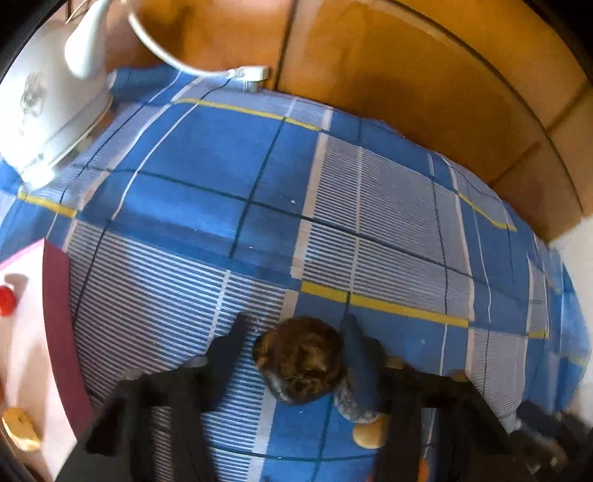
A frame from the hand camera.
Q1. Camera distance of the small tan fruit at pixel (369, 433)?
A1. ~0.10 metres

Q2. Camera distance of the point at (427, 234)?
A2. ~0.18 metres

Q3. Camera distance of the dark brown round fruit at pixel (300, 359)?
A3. ~0.10 metres

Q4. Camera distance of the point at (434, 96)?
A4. ~0.19 metres

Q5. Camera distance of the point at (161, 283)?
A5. ~0.12 metres

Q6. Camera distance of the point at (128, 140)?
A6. ~0.15 metres

